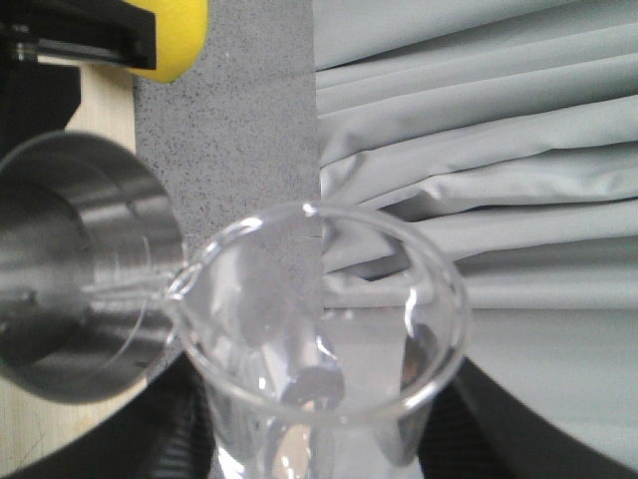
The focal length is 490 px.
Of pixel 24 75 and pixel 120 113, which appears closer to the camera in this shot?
pixel 24 75

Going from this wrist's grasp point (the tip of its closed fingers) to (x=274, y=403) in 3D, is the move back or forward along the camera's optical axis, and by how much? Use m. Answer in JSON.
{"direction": "back", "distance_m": 0.041}

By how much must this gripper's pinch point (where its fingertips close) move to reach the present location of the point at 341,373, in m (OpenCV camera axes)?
(0.004, 0.007, 0.013)

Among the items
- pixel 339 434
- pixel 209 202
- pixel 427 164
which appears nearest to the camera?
pixel 339 434

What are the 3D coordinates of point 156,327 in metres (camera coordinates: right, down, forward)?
(-0.034, 0.020, 0.101)

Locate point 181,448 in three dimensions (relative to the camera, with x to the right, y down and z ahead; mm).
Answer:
(-23, 35, 79)

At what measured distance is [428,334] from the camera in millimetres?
106

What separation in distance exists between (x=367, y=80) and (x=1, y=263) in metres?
0.52

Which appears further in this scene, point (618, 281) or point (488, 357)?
point (488, 357)

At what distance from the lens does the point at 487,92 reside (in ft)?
1.66

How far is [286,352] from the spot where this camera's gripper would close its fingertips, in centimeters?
1.8

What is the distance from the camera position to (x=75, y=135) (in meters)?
0.08

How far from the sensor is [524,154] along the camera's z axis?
486 mm

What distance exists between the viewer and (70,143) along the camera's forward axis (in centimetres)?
8.6

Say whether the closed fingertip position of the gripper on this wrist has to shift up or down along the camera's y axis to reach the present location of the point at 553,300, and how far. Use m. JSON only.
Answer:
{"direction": "down", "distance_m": 0.039}

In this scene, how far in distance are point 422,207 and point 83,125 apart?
14.36 inches

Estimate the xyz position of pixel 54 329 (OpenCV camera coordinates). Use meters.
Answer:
(-0.057, 0.021, 0.104)

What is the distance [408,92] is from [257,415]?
19.80 inches

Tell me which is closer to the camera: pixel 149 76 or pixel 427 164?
pixel 149 76

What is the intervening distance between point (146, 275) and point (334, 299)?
0.06m

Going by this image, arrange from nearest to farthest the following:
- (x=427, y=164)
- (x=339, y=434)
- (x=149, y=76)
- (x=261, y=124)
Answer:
1. (x=339, y=434)
2. (x=149, y=76)
3. (x=261, y=124)
4. (x=427, y=164)

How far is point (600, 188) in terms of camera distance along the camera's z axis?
1.530ft

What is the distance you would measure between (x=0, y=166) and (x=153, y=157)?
261 millimetres

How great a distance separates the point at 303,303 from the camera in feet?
0.45

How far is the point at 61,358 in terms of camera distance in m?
0.10

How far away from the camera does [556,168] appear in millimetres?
484
